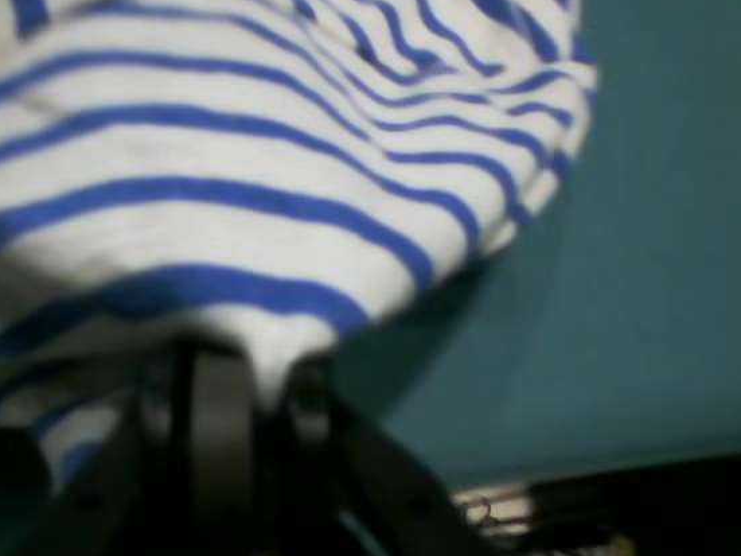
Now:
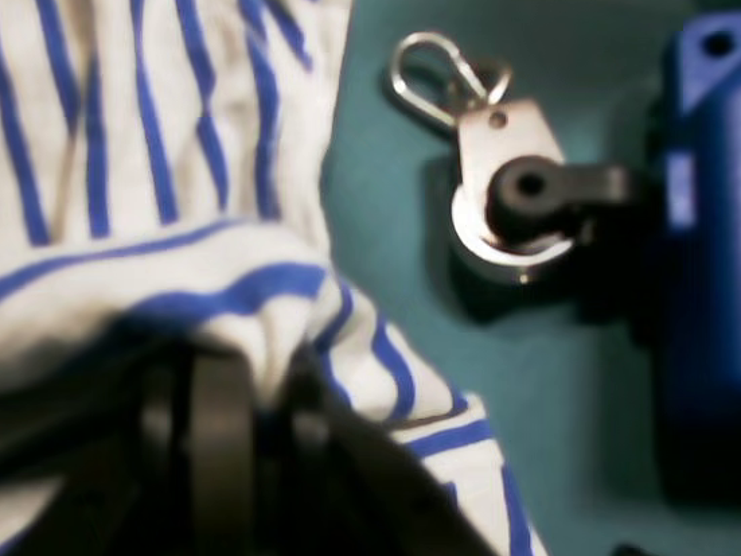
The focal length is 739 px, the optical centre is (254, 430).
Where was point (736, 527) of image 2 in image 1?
out of view
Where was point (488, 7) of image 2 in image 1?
out of view
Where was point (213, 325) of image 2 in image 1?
moved
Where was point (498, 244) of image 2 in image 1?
out of view
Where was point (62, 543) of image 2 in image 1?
on the gripper
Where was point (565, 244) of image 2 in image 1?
out of view
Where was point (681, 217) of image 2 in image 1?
out of view
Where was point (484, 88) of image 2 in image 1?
out of view
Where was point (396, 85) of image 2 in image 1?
out of view
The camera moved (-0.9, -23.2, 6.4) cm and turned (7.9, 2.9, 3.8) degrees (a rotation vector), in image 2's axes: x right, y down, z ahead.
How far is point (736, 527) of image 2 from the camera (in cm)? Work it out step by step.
Match in image 1: out of view, so can't triangulate
Estimated depth ≈ 18.0 cm
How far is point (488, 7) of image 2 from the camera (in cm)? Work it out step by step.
Match in image 1: out of view, so can't triangulate
Estimated depth ≈ 21.0 cm
